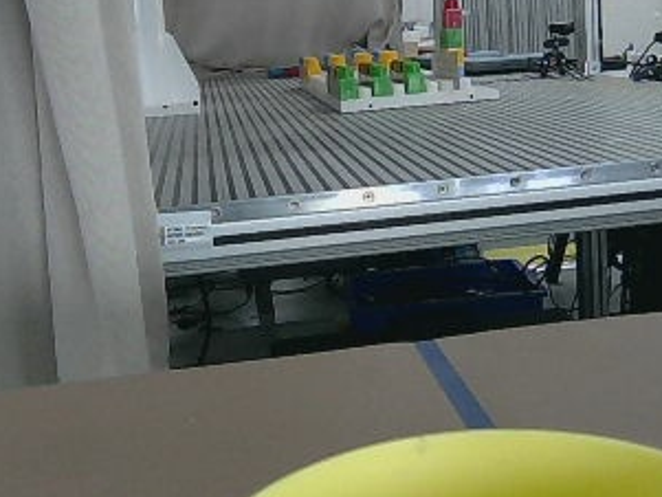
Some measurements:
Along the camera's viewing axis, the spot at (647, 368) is 42 cm out.
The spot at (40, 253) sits 98 cm from the camera.
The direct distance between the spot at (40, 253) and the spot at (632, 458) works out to 90 cm.
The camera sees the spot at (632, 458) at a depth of 15 cm.
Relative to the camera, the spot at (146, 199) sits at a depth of 99 cm.
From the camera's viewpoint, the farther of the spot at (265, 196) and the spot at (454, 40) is the spot at (454, 40).
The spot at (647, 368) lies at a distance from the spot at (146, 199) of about 65 cm.
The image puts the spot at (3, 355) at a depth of 99 cm.
